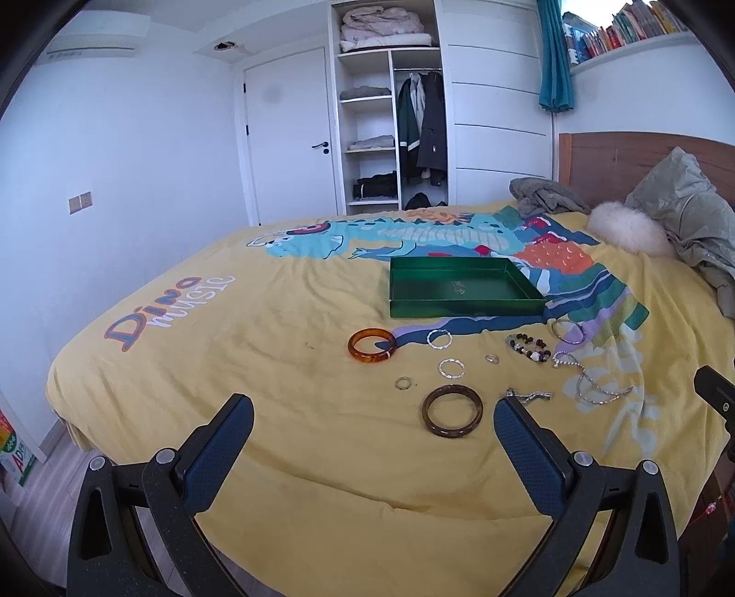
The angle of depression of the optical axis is 29 deg.
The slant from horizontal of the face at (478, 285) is 1 deg.
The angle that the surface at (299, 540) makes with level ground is 0 deg.
